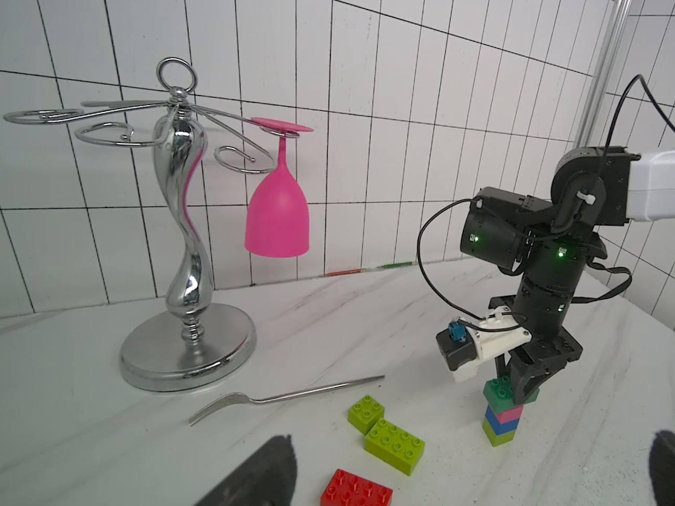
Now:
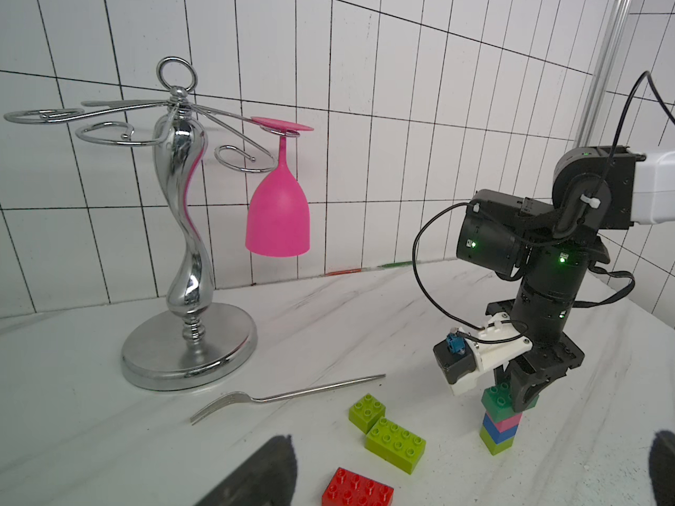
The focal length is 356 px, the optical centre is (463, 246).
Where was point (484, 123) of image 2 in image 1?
[484, 124]
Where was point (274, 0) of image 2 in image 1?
[274, 1]
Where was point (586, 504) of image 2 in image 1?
[584, 505]
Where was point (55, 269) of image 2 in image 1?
[54, 270]
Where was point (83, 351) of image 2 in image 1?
[82, 351]
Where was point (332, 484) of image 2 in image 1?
[331, 486]
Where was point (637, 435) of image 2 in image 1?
[637, 437]
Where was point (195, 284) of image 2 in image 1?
[194, 285]
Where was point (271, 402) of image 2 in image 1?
[269, 403]
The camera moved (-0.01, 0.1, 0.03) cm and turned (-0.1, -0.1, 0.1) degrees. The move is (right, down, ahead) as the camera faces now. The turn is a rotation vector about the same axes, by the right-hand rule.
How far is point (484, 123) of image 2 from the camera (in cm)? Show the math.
Match in image 1: (484, 124)
Lens distortion: small, but non-square pixels can throw off triangulation
Depth by eye ≈ 80.4 cm
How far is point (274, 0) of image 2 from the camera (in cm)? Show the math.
Match in image 1: (274, 1)
Lens distortion: small, but non-square pixels can throw off triangulation
Depth by eye ≈ 51.4 cm
